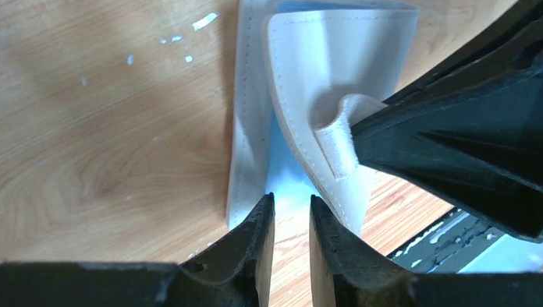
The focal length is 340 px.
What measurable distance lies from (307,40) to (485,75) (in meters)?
0.058

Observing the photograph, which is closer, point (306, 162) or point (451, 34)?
point (306, 162)

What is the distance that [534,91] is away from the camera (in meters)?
0.086

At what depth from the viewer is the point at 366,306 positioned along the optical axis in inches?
1.67

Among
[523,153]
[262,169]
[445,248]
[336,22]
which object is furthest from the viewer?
[445,248]

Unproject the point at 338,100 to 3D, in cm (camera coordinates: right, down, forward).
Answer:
(2.6, -2.0, 12.9)

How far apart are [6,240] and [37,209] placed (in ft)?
0.048

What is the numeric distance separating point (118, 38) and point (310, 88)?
0.205 feet

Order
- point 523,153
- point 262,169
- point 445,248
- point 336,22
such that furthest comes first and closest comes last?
point 445,248 > point 262,169 > point 336,22 > point 523,153

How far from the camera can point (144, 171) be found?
0.421 ft

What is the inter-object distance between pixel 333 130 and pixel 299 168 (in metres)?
0.049

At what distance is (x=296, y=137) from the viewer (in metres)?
0.116

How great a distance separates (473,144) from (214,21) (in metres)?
0.095

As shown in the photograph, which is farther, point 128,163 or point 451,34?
point 451,34

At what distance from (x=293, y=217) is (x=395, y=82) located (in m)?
0.086

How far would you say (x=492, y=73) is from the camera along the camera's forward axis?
0.087 metres

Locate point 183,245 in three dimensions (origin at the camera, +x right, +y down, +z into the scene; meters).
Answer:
(-0.039, 0.042, 0.155)

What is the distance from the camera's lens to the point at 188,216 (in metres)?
0.148

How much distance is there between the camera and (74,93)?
0.346 feet

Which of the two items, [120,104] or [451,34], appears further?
[451,34]

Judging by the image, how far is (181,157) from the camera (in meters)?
0.132

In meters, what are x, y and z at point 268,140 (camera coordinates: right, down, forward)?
(-0.001, -0.005, 0.147)

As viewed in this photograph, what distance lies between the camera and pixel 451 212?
10.94 inches
